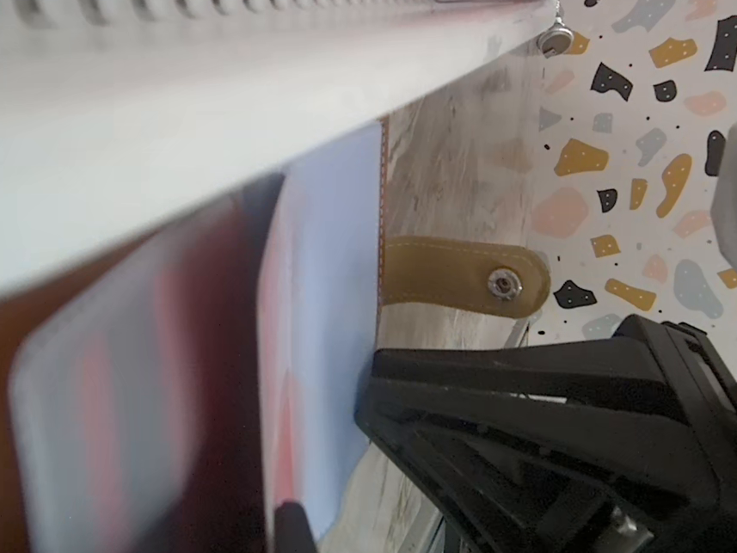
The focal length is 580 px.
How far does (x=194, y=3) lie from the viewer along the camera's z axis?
0.290 ft

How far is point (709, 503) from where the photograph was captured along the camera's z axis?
152mm

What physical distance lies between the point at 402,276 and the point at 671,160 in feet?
1.962

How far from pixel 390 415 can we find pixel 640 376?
69 mm

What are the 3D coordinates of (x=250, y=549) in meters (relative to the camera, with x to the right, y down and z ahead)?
(-0.018, 0.036, 0.085)

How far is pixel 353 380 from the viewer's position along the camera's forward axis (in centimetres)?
16.8

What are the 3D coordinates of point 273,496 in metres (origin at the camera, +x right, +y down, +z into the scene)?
(-0.020, 0.040, 0.118)

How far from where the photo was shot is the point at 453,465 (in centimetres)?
17.8

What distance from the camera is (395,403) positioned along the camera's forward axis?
0.174 meters

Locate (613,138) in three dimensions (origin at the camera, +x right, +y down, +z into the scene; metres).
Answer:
(0.268, -0.148, 0.701)

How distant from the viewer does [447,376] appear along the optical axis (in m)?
0.178

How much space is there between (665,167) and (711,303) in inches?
5.73

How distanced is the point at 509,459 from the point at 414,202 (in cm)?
9.7

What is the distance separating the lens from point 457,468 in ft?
0.586

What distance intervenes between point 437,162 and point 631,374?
11.6 cm

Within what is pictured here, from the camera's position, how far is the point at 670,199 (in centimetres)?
69.8

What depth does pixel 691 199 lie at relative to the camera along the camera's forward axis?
2.276 ft

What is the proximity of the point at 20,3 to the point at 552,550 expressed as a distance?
0.578ft
